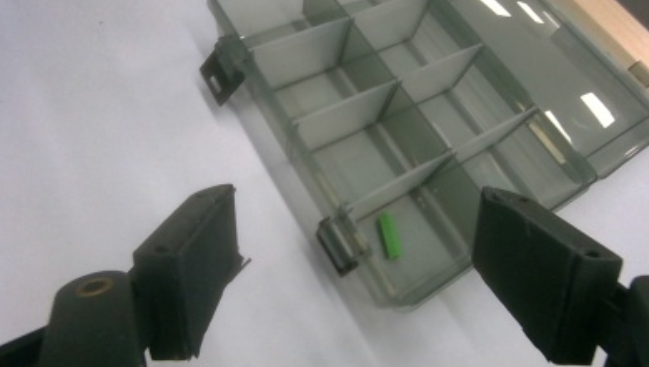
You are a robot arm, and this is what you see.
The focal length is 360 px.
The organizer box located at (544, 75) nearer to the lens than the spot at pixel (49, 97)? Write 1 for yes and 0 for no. 0
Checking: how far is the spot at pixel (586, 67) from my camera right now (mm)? 272 mm or so.
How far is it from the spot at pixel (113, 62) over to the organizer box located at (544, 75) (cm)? Best guess: 29.3 cm.
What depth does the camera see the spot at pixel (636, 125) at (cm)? 25.3 cm.
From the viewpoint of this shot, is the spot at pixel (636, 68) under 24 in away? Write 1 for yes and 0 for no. 1
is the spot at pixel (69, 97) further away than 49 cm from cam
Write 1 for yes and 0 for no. 0
